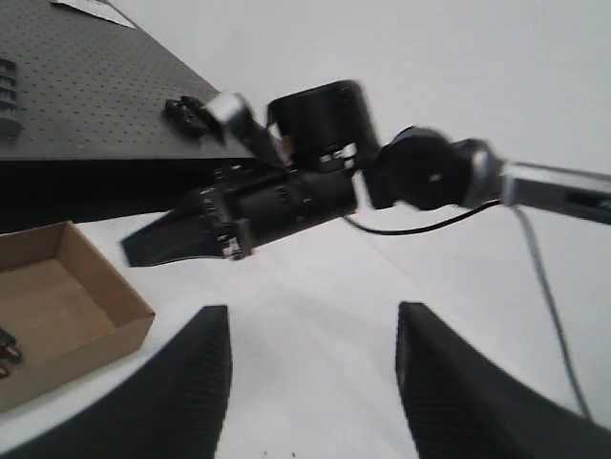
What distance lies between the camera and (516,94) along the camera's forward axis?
2.401 feet

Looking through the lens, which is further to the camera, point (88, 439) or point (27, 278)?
point (27, 278)

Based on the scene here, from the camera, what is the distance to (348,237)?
88.9 cm

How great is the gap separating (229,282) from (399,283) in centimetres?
34.8

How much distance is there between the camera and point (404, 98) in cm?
83.6

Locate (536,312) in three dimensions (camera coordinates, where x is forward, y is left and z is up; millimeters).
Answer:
(757, -366, -164)

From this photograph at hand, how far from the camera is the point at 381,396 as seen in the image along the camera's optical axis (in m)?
0.57

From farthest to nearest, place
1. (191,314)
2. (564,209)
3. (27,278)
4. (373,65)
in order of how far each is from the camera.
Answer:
(373,65) → (191,314) → (27,278) → (564,209)

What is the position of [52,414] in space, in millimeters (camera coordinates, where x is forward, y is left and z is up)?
(372, 199, -161)

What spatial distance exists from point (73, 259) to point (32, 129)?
20.3cm

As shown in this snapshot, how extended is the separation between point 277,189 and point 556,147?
564 millimetres

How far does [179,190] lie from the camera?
764 mm

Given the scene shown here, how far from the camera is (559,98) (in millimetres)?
700

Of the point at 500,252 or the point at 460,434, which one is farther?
the point at 500,252

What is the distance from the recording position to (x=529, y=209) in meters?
0.74

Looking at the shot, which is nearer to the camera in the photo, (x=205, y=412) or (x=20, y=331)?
(x=205, y=412)

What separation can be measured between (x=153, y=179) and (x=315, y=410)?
0.40 m

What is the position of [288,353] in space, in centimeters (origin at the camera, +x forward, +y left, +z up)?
(55.7, 2.0, -17.0)

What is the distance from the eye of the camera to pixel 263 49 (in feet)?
3.29

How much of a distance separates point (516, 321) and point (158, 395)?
0.80m

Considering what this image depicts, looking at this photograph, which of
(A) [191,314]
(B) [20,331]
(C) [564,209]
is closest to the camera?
(C) [564,209]

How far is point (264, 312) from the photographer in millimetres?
596

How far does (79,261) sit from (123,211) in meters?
0.18
